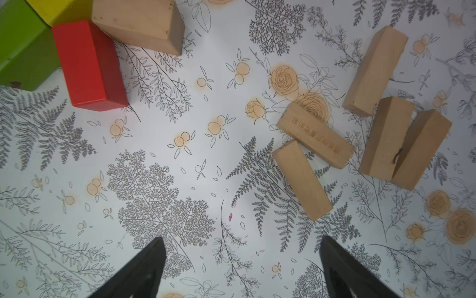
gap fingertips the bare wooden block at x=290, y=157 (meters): 0.093
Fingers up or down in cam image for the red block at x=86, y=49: up
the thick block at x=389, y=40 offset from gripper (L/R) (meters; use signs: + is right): 0.141
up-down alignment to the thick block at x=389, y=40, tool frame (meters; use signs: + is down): -0.104
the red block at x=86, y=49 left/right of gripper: left
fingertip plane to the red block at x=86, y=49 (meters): 0.092
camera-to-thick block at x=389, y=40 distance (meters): 0.159
